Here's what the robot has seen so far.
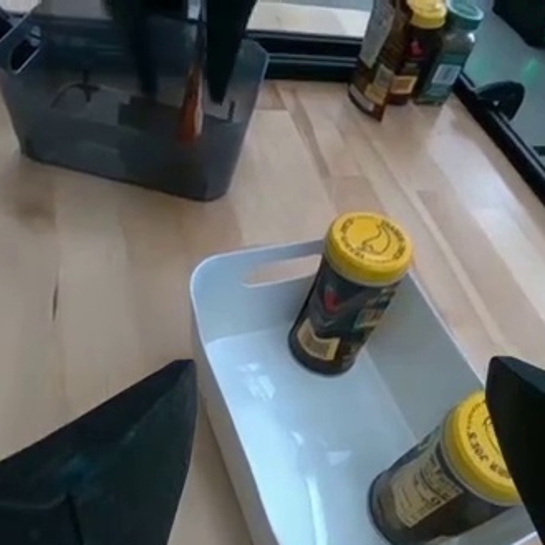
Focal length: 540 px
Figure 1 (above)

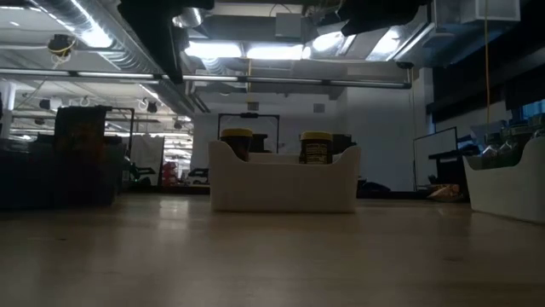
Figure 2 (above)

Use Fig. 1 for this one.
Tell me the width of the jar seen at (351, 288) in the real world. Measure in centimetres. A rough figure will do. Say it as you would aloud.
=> Five centimetres.
